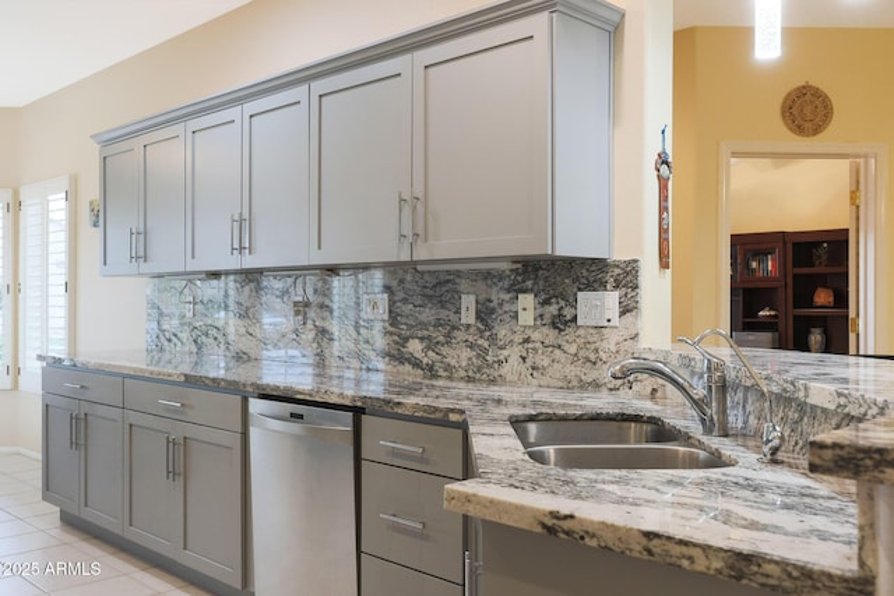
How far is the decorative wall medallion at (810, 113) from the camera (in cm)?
416.0
